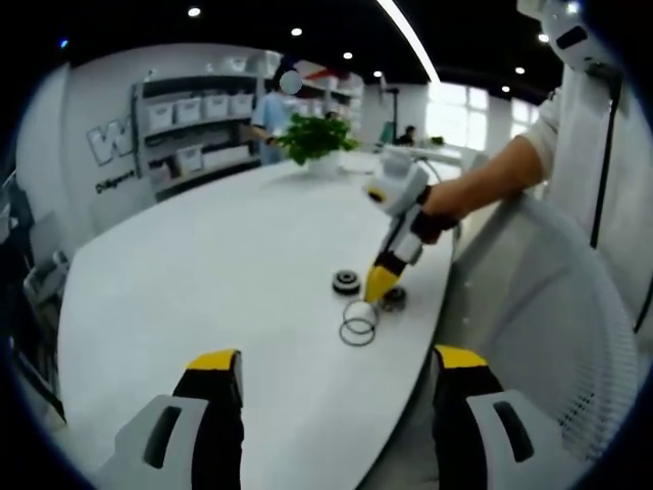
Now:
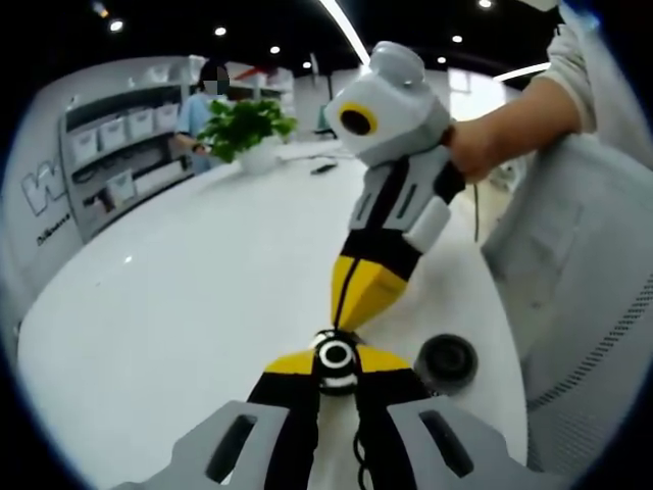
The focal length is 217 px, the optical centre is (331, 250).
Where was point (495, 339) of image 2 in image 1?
[429, 301]
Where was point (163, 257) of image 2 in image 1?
[252, 225]
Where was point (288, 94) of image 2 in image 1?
[356, 100]
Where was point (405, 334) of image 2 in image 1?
hidden
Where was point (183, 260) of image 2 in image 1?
[269, 230]
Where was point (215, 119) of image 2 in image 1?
[293, 128]
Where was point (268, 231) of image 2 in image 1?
[327, 224]
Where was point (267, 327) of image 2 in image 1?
[319, 267]
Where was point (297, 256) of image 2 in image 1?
[341, 241]
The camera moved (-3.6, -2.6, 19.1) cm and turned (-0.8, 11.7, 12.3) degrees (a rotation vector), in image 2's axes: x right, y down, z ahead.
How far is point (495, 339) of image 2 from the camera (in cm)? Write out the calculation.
In image 1: (429, 301)
Lens distortion: too large to triangulate
Estimated depth ≈ 12.6 cm
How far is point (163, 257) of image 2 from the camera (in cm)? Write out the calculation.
In image 1: (252, 225)
Lens distortion: too large to triangulate
Estimated depth ≈ 27.4 cm
